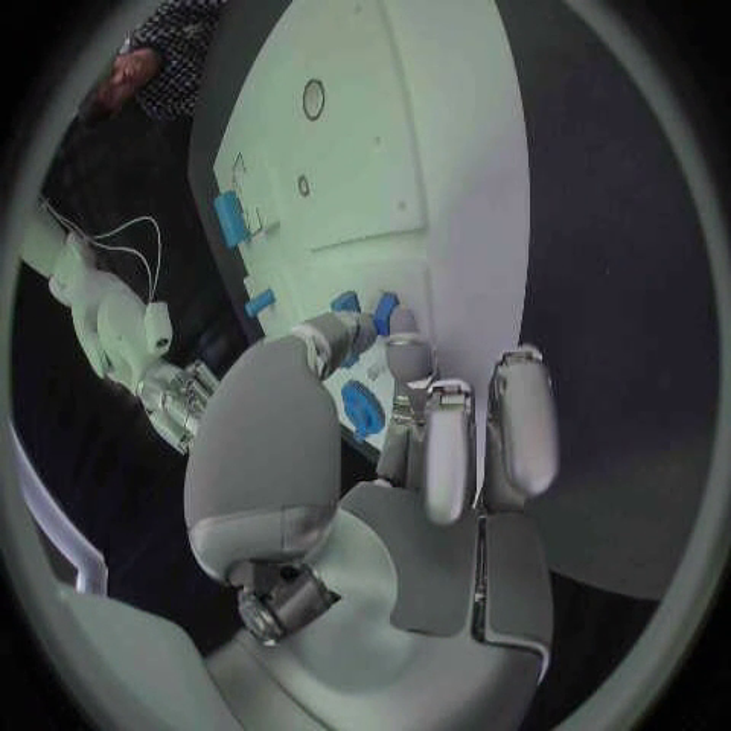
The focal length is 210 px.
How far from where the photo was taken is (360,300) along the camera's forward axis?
6.01 inches

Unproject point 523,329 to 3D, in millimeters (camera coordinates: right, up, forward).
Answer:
(81, 15, 91)

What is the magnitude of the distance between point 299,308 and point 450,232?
0.606 feet

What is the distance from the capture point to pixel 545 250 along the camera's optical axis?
67 mm

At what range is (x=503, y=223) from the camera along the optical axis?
2.92 inches

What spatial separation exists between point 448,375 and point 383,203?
0.097 metres

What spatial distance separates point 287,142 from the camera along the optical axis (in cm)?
11.7

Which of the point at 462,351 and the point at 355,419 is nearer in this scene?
the point at 462,351

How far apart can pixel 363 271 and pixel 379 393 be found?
107 mm

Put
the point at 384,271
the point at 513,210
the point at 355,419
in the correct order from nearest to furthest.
the point at 513,210 → the point at 384,271 → the point at 355,419

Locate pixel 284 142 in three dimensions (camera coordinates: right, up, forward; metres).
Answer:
(-0.067, 0.141, 0.118)

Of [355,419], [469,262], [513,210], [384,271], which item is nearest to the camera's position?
[513,210]

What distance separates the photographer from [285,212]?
16.4 cm

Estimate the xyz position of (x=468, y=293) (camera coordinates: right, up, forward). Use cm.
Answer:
(5.3, 3.1, 10.2)

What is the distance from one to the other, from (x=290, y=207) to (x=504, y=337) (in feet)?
0.602

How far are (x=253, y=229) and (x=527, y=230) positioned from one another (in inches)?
9.18

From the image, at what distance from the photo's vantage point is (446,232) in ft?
0.306

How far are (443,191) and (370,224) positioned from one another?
4.6 centimetres

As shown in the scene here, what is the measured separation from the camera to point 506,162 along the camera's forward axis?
6.0cm

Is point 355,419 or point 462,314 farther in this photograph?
point 355,419

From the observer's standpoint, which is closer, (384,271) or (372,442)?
(384,271)

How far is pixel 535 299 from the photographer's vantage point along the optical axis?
80mm

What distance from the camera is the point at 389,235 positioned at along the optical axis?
115 mm
